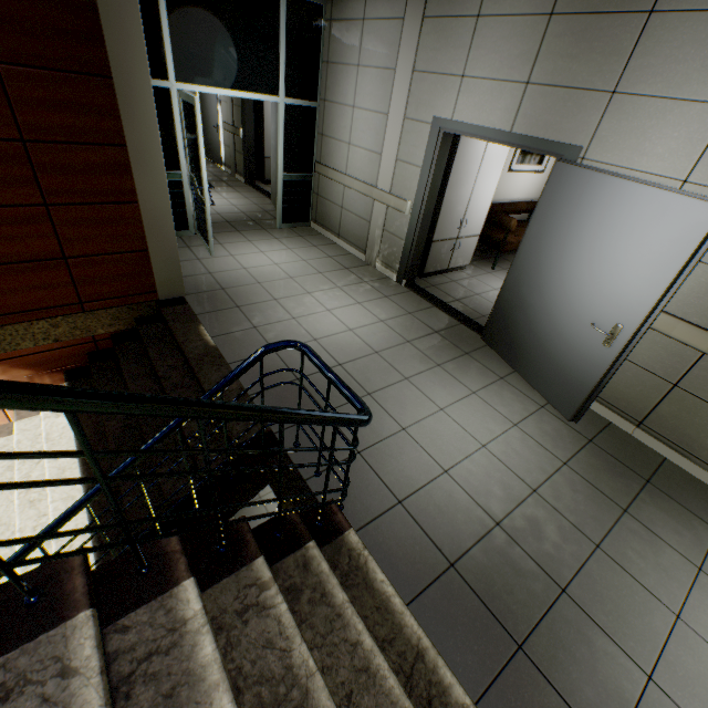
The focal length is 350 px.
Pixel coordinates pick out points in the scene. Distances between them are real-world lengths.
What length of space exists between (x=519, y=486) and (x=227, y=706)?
241cm

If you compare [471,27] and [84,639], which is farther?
[471,27]

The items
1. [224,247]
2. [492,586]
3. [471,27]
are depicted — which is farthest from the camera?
[224,247]

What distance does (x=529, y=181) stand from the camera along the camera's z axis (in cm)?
721

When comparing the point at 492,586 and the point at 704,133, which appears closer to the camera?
the point at 492,586

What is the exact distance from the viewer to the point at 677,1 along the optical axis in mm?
2527

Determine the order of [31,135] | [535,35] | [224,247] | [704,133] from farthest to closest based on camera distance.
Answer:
[224,247] > [535,35] > [31,135] > [704,133]

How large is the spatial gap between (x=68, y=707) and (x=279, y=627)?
27.4 inches

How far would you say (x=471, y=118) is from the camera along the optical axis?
155 inches

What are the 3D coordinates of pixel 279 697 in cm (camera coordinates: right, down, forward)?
(-27, 125, 128)

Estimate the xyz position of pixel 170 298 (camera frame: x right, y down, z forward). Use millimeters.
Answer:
(-2214, -676, 4281)

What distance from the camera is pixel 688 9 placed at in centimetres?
250

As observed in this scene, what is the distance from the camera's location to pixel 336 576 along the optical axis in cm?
179

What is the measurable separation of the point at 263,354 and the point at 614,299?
2.87m

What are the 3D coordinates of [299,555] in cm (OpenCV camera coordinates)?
(-28, 105, 184)

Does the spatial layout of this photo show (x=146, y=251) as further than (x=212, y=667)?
Yes

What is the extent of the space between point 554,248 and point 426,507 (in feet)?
8.82

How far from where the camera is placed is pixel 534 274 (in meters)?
3.65

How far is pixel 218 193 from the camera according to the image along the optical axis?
8109 mm

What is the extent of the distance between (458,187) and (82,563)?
218 inches

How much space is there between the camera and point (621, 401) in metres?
3.49

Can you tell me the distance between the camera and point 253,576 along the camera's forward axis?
1579 mm

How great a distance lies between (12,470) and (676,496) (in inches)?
243
